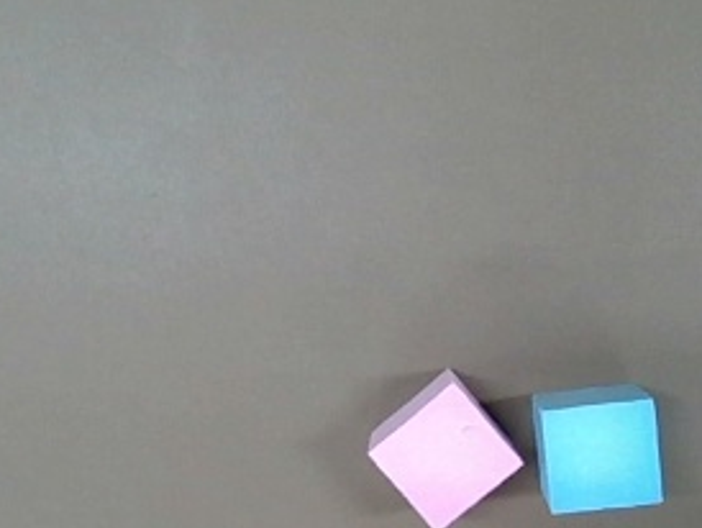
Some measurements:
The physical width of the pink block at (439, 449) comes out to 6 cm.
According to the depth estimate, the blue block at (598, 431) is 54 cm from the camera.
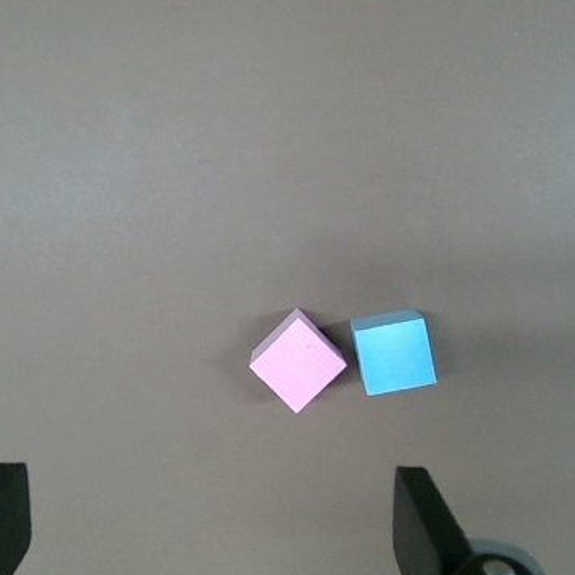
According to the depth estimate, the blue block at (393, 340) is 54 cm from the camera.
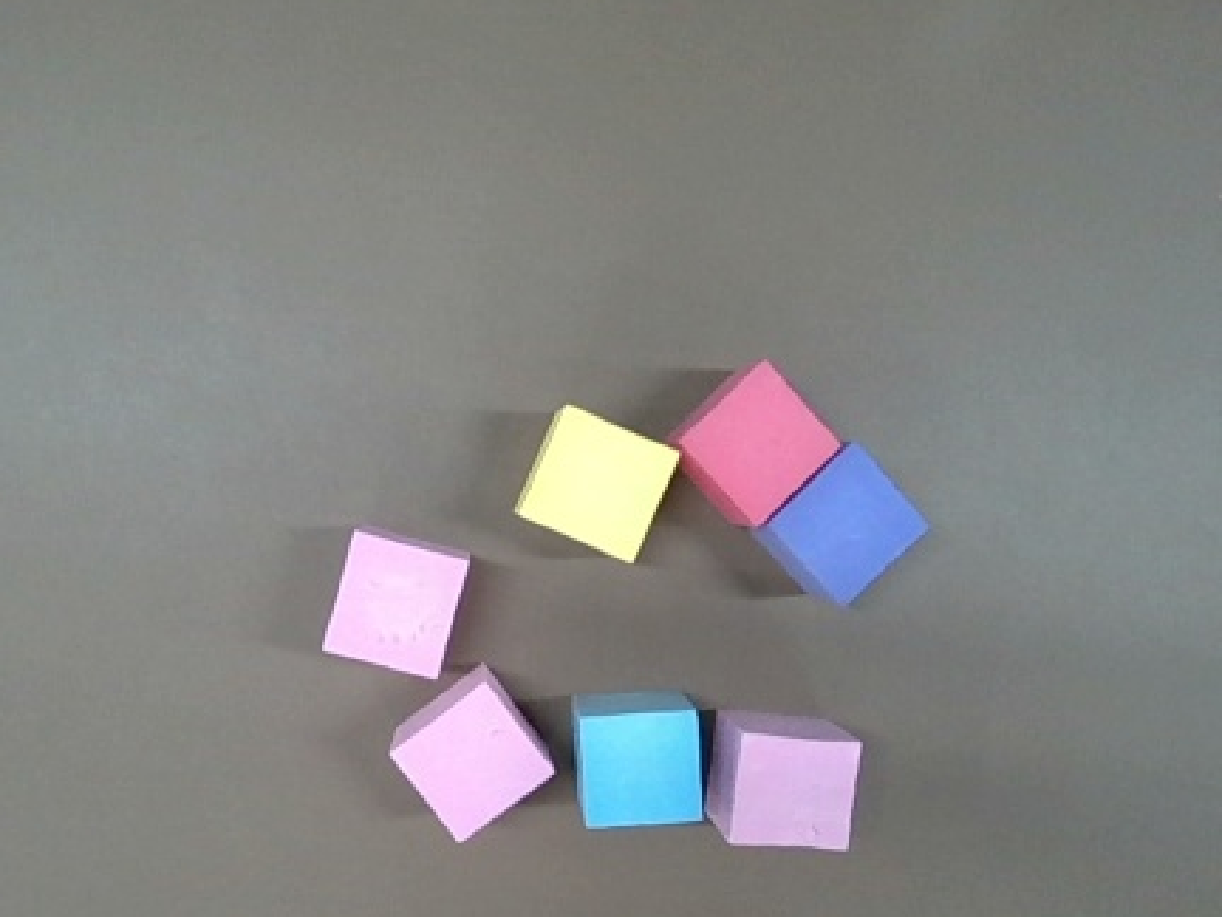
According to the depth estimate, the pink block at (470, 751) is 56 cm from the camera.
